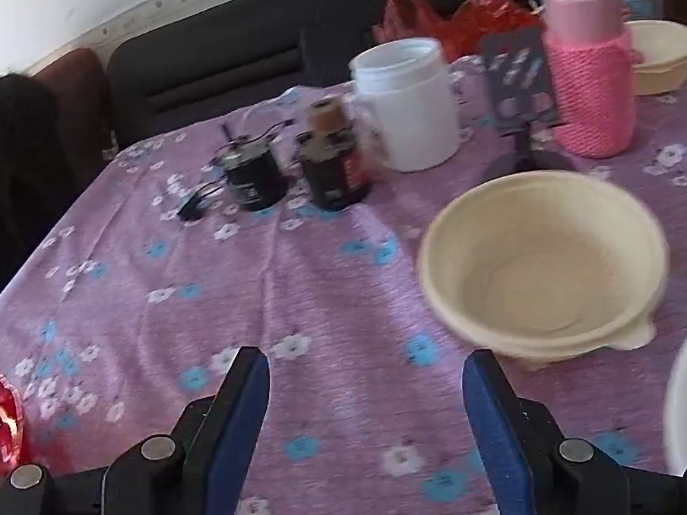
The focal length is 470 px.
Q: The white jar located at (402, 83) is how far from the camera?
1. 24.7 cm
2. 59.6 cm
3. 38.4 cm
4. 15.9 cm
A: 3. 38.4 cm
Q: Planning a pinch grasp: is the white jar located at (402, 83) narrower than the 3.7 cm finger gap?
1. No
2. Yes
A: 1. No
